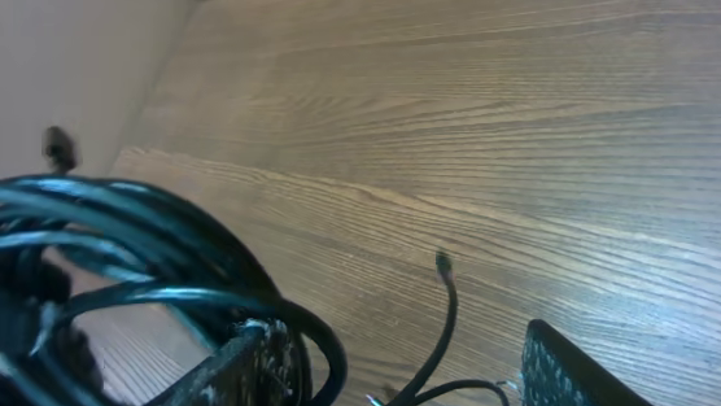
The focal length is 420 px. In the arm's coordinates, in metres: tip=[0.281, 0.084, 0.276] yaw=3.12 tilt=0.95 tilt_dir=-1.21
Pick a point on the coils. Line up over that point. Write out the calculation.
Coils: at (123, 231)
Where the gripper would land: (583, 367)
Offset right in the picture ≈ -0.061 m
Offset up in the picture ≈ 0.024 m
Picture right, in the arm's axes = (cos(yaw), sin(yaw)) = (cos(3.12), sin(3.12)) = (-1.000, 0.022)
Picture up, in the arm's axes = (-sin(yaw), cos(yaw)) = (-0.022, -1.000)
Move = offset right × picture right + offset up × picture up = -0.061 × (-1.000, 0.022) + 0.024 × (-0.022, -1.000) = (0.060, -0.025) m
New position = tip + move = (0.281, 0.084) + (0.060, -0.025) = (0.341, 0.059) m
Length of the move = √(0.060² + (-0.025)²) = 0.065 m
Lined up to begin with (within 0.02 m)? 0.065 ≥ 0.02, so no
